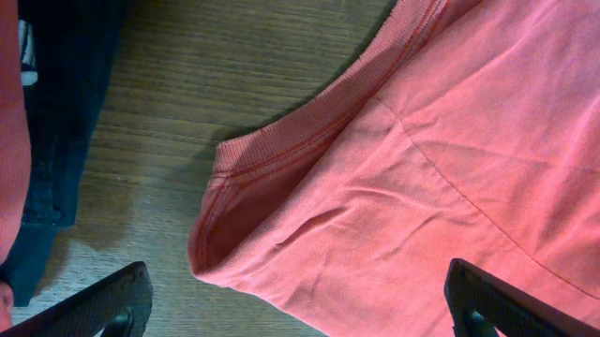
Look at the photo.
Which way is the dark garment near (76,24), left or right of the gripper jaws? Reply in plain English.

The dark garment near (76,24) is positioned to the gripper's left.

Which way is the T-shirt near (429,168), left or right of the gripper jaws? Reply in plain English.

The T-shirt near (429,168) is positioned to the gripper's right.

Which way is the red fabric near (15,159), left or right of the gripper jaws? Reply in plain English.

The red fabric near (15,159) is positioned to the gripper's left.

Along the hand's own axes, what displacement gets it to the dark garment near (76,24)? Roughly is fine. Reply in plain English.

In the gripper's frame, the offset from the fingertips to the dark garment near (76,24) is 0.08 meters left, 0.07 meters up and 0.05 meters forward.

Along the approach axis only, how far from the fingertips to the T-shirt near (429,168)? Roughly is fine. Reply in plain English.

Along the gripper's pointing direction, the T-shirt near (429,168) lies ahead of the fingertips by 0.08 meters.

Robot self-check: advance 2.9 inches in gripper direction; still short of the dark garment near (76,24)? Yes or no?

No

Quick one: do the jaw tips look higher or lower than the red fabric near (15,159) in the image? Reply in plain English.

The jaw tips are lower in the image.

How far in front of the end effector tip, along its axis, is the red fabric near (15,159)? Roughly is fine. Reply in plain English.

The along-axis distance from the fingertips to the red fabric near (15,159) works out to 0.02 meters.

